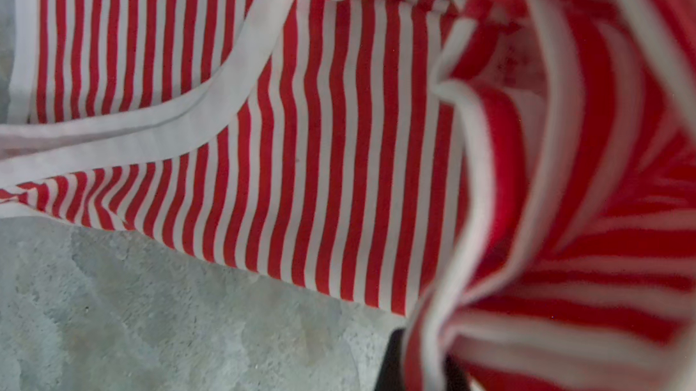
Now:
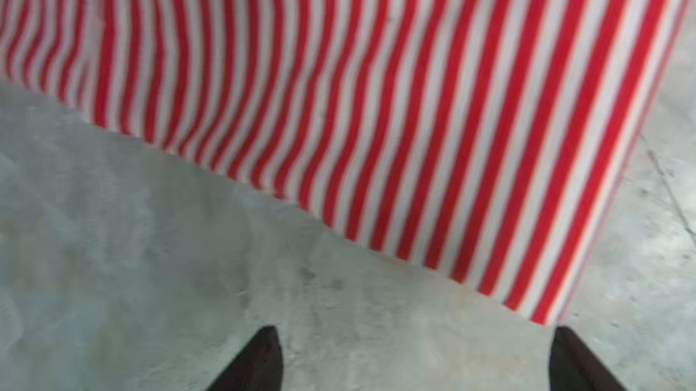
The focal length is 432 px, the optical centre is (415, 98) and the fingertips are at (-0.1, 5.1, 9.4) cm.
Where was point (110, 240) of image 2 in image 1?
[194, 373]
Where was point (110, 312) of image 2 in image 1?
out of view
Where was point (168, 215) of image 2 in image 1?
[264, 353]
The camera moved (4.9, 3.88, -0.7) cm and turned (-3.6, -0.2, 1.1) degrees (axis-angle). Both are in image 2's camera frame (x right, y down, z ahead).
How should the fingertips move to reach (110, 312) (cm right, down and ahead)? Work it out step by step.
In image 1: out of view, so can't triangulate
Depth by eye ≈ 20.8 cm
Right of the camera ≈ -14.8 cm
Down from the camera ≈ 9.7 cm
From the fingertips = (right, down, depth) - fingertips = (-14.8, 9.7, 20.8) - (-0.1, 5.1, 9.4) = (-14.7, 4.6, 11.4) cm
Is that point where the fingertips would close? no
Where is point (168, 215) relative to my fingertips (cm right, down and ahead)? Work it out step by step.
In image 1: (264, 353)
Lens distortion: small
Without the rotation = (264, 353) rotated by (3.6, 0.2, -1.1) degrees = (275, 320)
Disparity in x = 275 - 168 = 107 px
Pixels from centre = 275 - 415 = -140 px
Depth = (focal length · move right - pixels from centre · move ahead) / disparity = (432 · 4.9 - (-140) · (-0.7)) / 107 = (2116.8 - 98) / 107 = 2018.8 / 107 = 18.9 cm
Right of the camera ≈ -10.8 cm
Down from the camera ≈ 4.8 cm
From the fingertips = (right, down, depth) - fingertips = (-10.8, 4.8, 18.9) - (-0.1, 5.1, 9.4) = (-10.7, -0.3, 9.5) cm
Is that point where the fingertips would close? no
